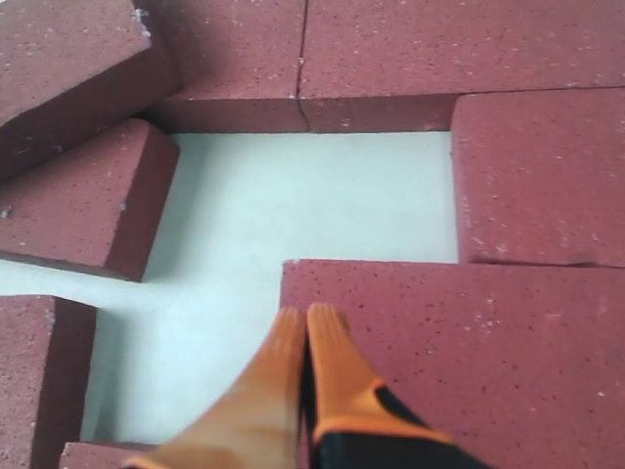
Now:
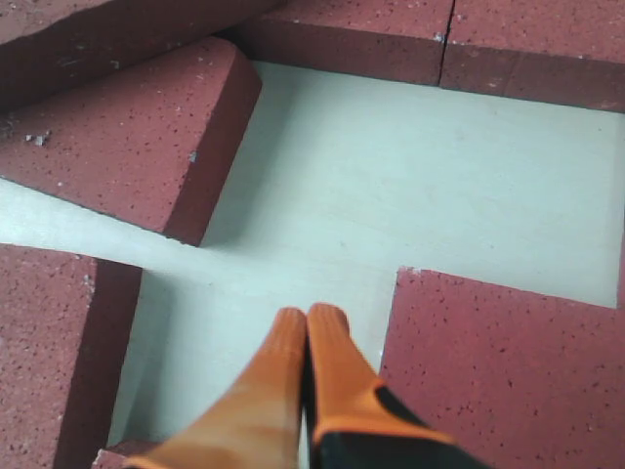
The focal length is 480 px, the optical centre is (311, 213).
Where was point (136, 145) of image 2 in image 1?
[79, 205]
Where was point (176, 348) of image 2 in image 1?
[128, 365]
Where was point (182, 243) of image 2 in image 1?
[126, 281]
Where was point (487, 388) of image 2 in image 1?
[351, 334]
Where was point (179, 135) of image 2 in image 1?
[111, 192]
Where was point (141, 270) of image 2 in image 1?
[95, 308]
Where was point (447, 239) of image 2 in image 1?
[330, 242]
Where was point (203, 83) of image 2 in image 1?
[127, 152]
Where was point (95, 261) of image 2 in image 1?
[53, 298]
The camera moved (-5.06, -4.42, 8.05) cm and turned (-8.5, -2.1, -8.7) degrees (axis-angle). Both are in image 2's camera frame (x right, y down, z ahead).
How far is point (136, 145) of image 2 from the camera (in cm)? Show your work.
In image 1: (79, 205)
Lens distortion: small
Corrected for the turn = (79, 205) rotated by (8.5, 2.1, 8.7) degrees = (105, 100)
Disparity in y = 100 - 145 = -45 px
Pixels from centre = 100 - 213 = -113 px
Depth = (focal length * move down - pixels from centre * move ahead) / disparity = (480 * (-4.42) - (-113) * 8.05) / (-45) = (-2121.6 - (-909.65)) / (-45) = -1211.95 / (-45) = 26.9 cm
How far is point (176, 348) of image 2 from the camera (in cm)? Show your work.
In image 1: (128, 365)
Lens distortion: small
Corrected for the turn = (128, 365) rotated by (8.5, 2.1, 8.7) degrees = (138, 262)
Disparity in y = 262 - 348 = -86 px
Pixels from centre = 262 - 213 = 49 px
Depth = (focal length * move down - pixels from centre * move ahead) / disparity = (480 * (-4.42) - 49 * 8.05) / (-86) = (-2121.6 - 394.45) / (-86) = -2516.05 / (-86) = 29.3 cm
